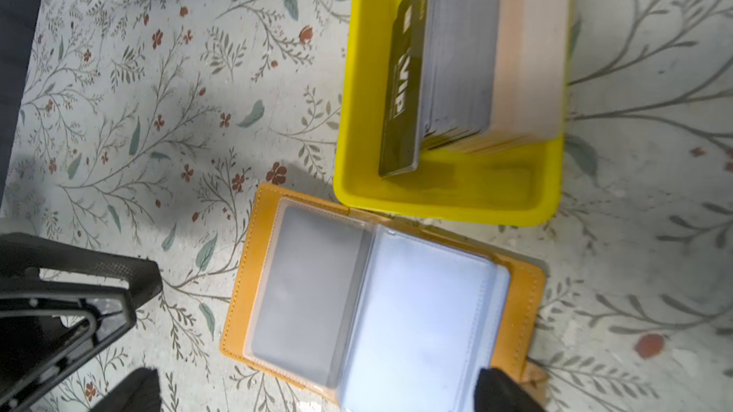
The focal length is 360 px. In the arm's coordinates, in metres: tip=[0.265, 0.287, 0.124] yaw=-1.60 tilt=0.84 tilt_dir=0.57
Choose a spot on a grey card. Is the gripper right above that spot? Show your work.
Grey card: pixel (306, 297)
Where the gripper would land: (427, 325)
Gap right in the image ≈ -0.070 m
Gap up in the image ≈ 0.010 m
Image right, in the arm's axes = (cos(yaw), sin(yaw)) = (cos(-1.60), sin(-1.60)) = (-0.029, -1.000)
Image up, in the arm's axes = (-sin(yaw), cos(yaw)) = (1.000, -0.029)
Move = gap right × image right + gap up × image up = -0.070 × (-0.029, -1.000) + 0.010 × (1.000, -0.029) = (0.012, 0.070) m
Target = tip + move = (0.265, 0.287) + (0.012, 0.070) = (0.277, 0.357) m
Length of the move = √(0.012² + 0.070²) = 0.071 m
Lined up (within 0.02 m)? 0.071 ≥ 0.02, so no
